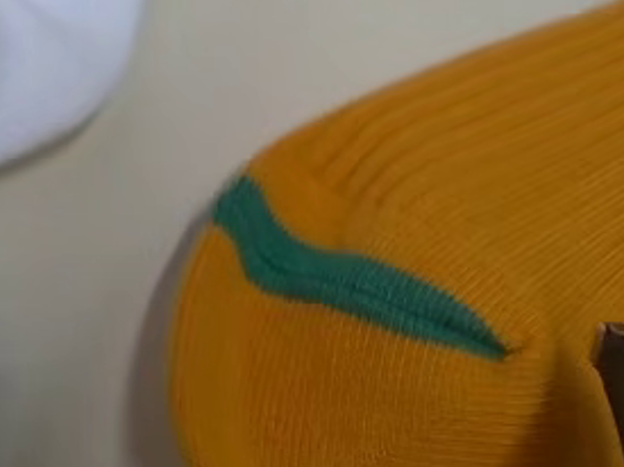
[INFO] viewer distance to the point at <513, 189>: 12.5 cm.
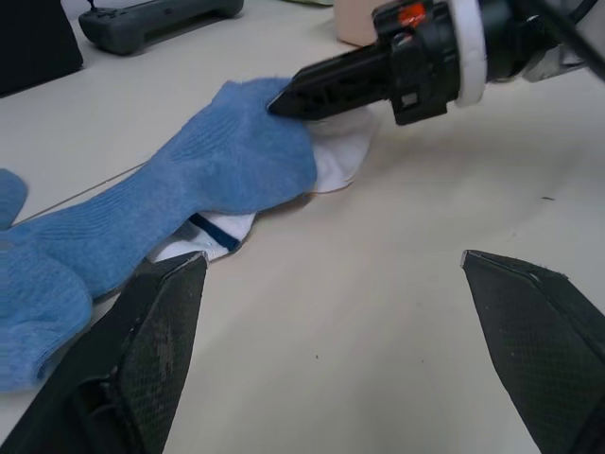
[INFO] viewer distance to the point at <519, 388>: 7.7 cm.
